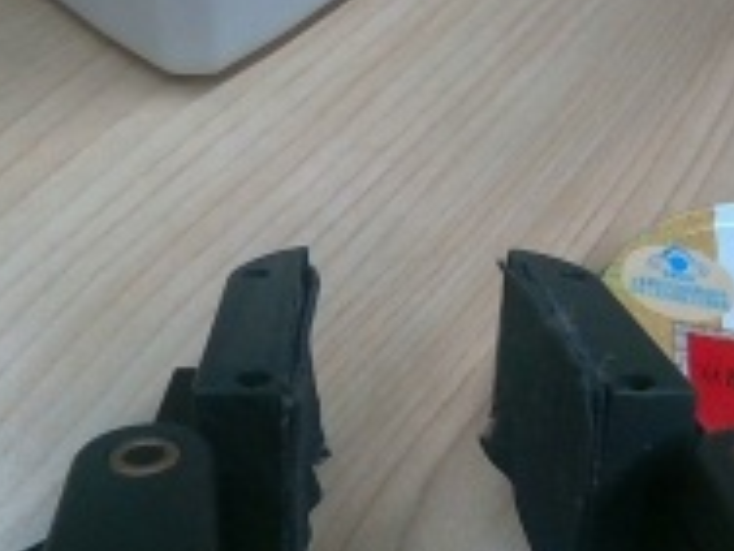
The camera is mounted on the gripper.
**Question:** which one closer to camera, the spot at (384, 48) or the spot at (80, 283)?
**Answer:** the spot at (80, 283)

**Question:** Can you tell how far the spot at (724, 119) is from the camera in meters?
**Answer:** around 0.192 metres

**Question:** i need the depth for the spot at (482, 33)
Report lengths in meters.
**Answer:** around 0.201 metres

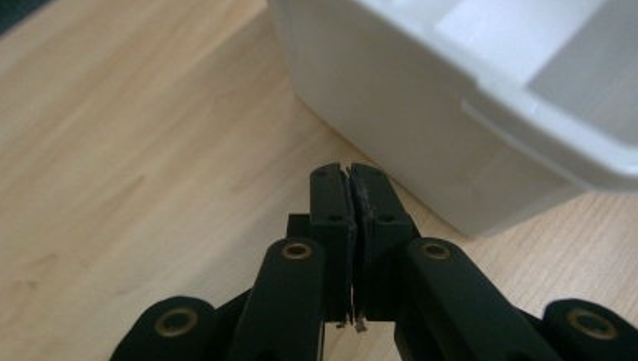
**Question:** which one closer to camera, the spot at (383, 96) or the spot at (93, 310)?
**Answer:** the spot at (383, 96)

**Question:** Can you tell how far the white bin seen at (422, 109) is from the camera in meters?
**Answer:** around 0.134 metres

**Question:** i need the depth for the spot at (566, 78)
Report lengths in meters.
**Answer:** around 0.236 metres

